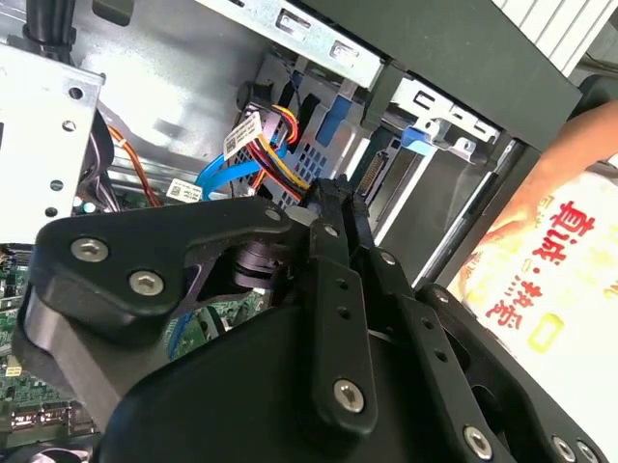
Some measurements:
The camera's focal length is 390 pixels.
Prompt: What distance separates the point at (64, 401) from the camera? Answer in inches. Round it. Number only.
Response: 14

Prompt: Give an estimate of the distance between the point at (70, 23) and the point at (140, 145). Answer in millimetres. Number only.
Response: 171

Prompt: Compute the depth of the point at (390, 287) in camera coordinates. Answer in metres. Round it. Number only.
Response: 0.11

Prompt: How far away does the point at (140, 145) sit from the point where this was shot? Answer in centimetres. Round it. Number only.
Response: 28

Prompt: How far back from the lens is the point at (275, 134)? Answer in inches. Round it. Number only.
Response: 9

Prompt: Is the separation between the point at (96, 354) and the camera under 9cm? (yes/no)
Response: Yes

